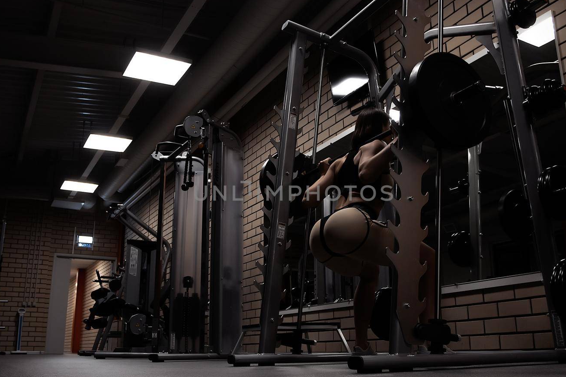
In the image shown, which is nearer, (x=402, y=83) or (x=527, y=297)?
(x=402, y=83)

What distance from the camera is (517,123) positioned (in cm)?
244

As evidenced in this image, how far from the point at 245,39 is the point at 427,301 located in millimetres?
3896

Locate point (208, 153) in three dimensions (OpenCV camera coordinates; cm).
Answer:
(-72, -33, 489)

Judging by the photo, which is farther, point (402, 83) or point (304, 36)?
point (304, 36)

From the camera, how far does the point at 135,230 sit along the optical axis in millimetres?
7352

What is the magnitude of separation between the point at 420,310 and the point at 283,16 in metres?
4.14

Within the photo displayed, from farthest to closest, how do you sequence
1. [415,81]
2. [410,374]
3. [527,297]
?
[527,297], [415,81], [410,374]

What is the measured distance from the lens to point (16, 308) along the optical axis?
11335 millimetres

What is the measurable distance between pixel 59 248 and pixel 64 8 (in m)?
7.61

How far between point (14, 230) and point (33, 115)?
186 inches

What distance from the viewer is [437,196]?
2046 millimetres

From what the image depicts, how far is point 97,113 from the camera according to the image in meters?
8.21

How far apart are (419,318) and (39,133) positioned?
806 cm

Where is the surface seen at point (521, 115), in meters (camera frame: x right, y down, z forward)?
(1.15, -0.35, 2.42)

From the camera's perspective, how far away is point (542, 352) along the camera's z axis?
2.13 m

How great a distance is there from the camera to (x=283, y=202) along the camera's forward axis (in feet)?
9.41

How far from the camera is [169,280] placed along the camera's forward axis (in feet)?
18.4

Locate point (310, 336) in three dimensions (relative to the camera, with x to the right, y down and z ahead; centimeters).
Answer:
(31, 163, 558)

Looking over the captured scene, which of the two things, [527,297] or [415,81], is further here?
[527,297]

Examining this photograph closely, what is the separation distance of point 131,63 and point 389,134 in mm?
4600

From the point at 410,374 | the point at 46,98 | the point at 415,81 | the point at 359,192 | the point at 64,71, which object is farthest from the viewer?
the point at 46,98

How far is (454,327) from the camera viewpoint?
3.68m
